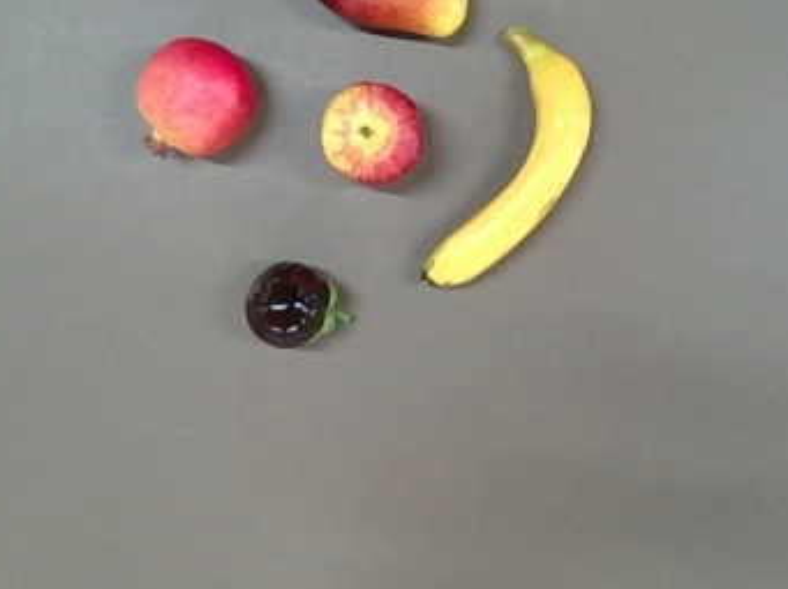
Prompt: Planning a pinch grasp: is the apple at (370, 132) narrower than the 1 in finger gap? True or false?
Response: false

Prompt: Along the viewing direction, how far away is the apple at (370, 132)?
Response: approximately 23.4 in

Prompt: Quick one: depth of the banana at (528, 176)?
Response: approximately 24.6 in

Prompt: need distance the banana at (528, 176) to the apple at (370, 132)
Response: approximately 4.5 in

